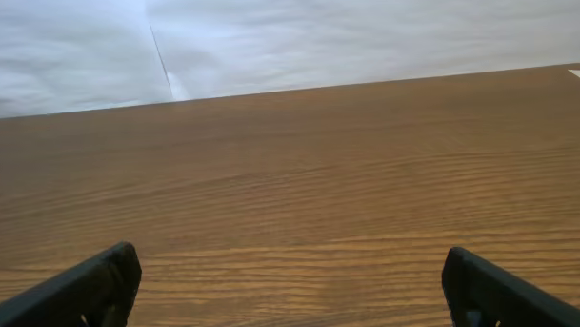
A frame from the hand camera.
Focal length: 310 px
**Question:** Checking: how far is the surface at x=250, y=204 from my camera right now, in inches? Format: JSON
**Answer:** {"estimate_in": 14.2}

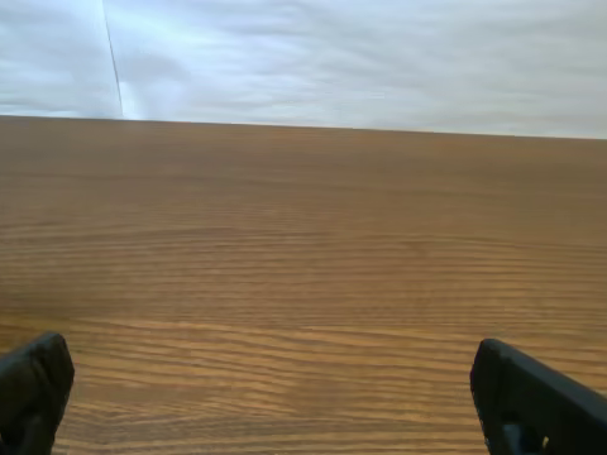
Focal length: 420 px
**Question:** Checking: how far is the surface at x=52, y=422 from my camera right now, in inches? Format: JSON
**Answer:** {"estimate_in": 3.4}

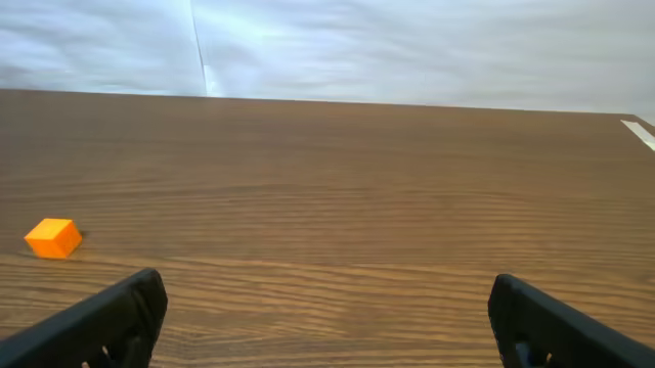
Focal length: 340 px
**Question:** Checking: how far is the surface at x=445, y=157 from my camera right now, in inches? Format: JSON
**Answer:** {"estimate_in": 19.1}

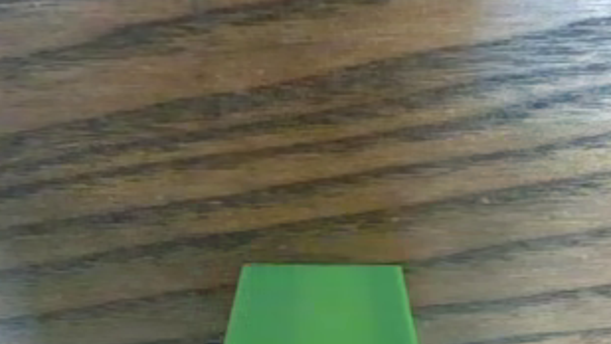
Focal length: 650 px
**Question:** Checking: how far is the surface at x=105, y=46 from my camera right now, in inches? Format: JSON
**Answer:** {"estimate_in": 3.7}

